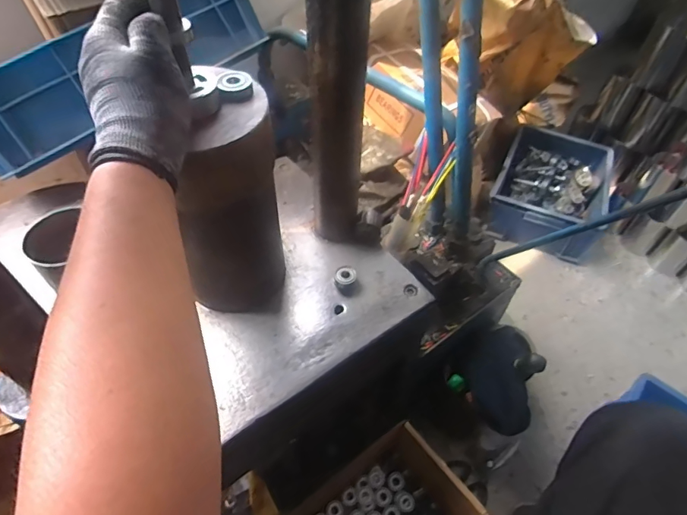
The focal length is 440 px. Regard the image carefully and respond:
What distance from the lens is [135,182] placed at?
0.941ft

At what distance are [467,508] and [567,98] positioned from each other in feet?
4.045

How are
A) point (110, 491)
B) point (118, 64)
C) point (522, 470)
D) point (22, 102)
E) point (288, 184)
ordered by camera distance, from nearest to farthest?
point (110, 491)
point (118, 64)
point (22, 102)
point (288, 184)
point (522, 470)

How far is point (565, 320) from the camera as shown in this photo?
1.069 m

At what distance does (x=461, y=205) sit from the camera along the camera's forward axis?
0.675 meters

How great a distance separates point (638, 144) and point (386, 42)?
817 millimetres

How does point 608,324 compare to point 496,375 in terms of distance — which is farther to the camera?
point 608,324

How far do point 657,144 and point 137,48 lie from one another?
140.5 cm

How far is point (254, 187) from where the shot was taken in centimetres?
48.7

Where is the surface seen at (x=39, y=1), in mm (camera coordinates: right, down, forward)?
(-379, -321, 573)

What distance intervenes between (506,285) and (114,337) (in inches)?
29.17

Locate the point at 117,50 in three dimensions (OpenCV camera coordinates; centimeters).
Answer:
(-15.5, -14.2, 31.1)

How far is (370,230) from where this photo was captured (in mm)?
634

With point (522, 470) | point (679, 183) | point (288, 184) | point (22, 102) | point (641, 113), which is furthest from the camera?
point (641, 113)

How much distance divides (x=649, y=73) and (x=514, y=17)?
1.703 ft

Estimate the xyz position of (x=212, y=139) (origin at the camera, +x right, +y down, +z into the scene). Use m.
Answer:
(-0.114, -0.103, 0.391)

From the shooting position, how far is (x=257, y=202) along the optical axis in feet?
1.684

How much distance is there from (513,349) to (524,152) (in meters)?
0.717

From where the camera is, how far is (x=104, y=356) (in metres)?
0.213

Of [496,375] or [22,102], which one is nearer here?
[22,102]

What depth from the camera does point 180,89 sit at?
33.1 cm

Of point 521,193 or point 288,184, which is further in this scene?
point 521,193

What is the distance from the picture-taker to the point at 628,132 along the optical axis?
4.293ft
